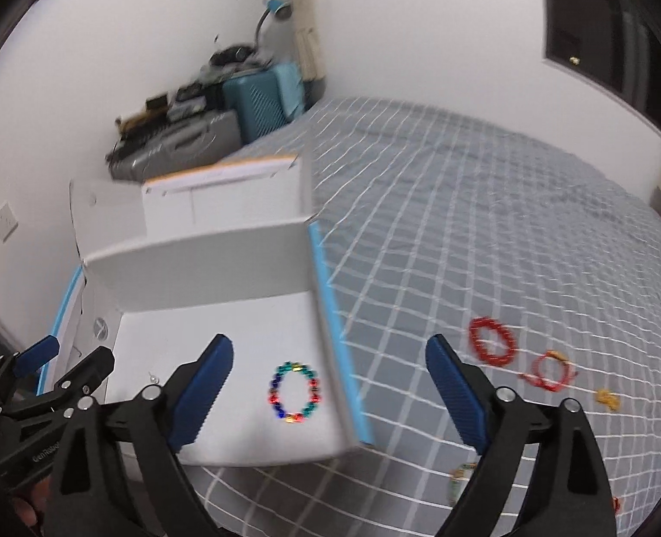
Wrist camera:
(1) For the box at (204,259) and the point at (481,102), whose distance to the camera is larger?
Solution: the point at (481,102)
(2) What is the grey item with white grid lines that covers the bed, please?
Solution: A checked bedsheet or cover
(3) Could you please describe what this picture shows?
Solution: Black gripper jaws with blue pads are held over a grey checked bed, where an open white box and several small colourful bands lie, with luggage piled by the wall behind.
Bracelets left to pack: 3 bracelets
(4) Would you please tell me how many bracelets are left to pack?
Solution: There are 3 bracelets left to pack.
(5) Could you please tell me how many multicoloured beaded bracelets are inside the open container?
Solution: There is one multicoloured beaded bracelet inside it.
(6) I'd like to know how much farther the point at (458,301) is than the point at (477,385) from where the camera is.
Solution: roughly 27.0 centimeters
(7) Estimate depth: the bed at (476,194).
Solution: roughly 58.0 centimeters
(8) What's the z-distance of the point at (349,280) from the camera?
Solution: roughly 38.1 centimeters
